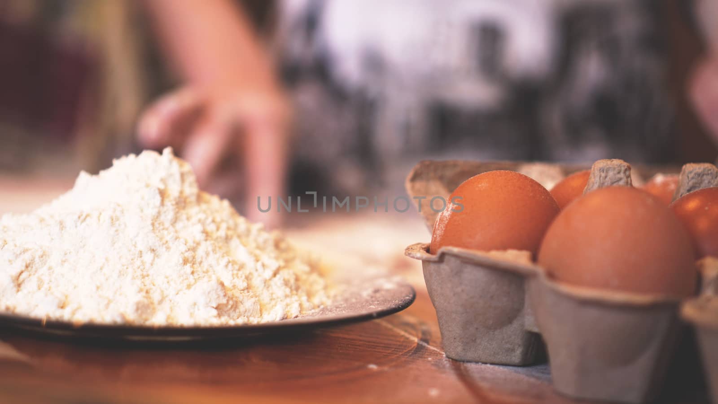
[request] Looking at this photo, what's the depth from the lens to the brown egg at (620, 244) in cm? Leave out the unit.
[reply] 21.8
